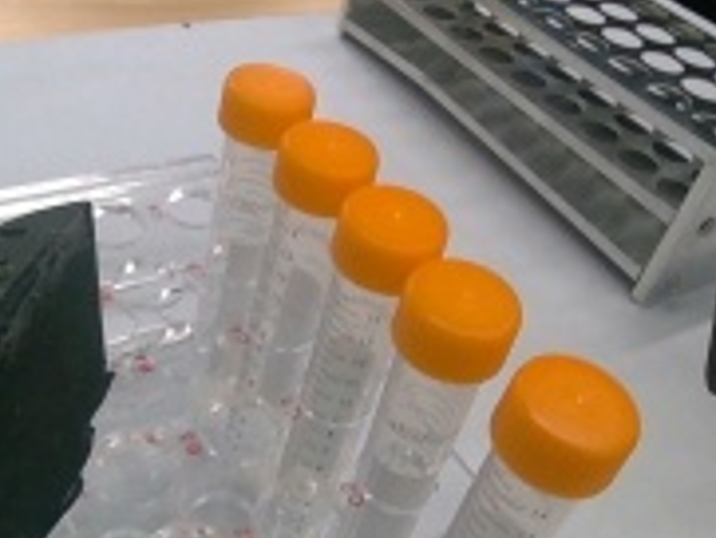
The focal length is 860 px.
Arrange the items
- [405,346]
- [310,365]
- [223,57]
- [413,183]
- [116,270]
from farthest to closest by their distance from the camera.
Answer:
[223,57]
[413,183]
[116,270]
[310,365]
[405,346]

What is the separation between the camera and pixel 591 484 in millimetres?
131

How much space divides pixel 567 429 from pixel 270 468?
0.229 feet

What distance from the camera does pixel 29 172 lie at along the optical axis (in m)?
0.343

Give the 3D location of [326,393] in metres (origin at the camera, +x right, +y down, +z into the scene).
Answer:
(-0.007, 0.026, 0.183)

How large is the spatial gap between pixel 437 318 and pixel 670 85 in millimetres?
257

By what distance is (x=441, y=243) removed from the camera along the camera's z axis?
0.522ft

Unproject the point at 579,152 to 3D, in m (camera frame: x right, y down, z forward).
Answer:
(0.094, -0.050, 0.370)

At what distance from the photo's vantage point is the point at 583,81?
1.307 feet

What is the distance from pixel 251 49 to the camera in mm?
465

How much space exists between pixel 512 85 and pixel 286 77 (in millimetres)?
226

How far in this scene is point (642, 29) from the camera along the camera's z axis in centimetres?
39.9

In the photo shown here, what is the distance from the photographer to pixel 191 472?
17.0 centimetres

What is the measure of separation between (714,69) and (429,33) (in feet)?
0.442

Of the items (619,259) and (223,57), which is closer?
(619,259)

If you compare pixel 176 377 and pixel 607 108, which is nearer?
pixel 176 377

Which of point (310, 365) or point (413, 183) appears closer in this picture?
point (310, 365)

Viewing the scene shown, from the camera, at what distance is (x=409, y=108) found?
1.473ft

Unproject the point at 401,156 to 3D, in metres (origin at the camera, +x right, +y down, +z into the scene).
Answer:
(0.020, -0.054, 0.413)

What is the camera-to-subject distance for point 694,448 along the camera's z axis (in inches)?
12.05

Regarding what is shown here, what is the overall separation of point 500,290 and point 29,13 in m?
0.427

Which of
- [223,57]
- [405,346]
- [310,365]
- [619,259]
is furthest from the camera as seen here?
[223,57]
